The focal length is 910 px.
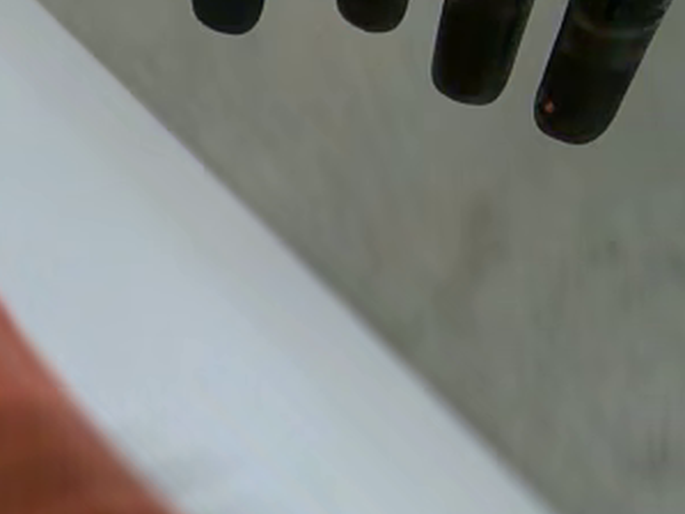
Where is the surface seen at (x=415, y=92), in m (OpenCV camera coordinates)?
(0.047, -0.110, 0.641)

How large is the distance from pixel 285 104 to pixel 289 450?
1.036ft

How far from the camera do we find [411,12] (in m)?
0.632

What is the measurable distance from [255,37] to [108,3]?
4.78 inches

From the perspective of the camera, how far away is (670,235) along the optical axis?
2.020 feet

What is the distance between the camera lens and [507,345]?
65.0cm

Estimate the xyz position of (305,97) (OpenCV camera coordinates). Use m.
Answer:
(-0.028, -0.112, 0.660)

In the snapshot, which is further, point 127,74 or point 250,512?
point 127,74

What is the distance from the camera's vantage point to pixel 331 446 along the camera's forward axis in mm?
449

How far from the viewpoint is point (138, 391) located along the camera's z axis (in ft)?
1.229

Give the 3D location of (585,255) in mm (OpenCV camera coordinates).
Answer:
(157, 1, 630)

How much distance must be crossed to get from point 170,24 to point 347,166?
170mm

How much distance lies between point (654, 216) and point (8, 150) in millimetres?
403

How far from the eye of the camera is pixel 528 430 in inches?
25.67

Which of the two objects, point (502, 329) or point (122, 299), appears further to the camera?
point (502, 329)

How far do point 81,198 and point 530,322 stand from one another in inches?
12.82

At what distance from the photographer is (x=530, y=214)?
2.081 ft

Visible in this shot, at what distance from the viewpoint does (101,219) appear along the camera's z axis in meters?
0.468

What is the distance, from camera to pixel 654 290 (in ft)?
2.042

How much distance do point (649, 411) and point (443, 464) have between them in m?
0.188

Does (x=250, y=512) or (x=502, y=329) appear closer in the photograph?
(x=250, y=512)
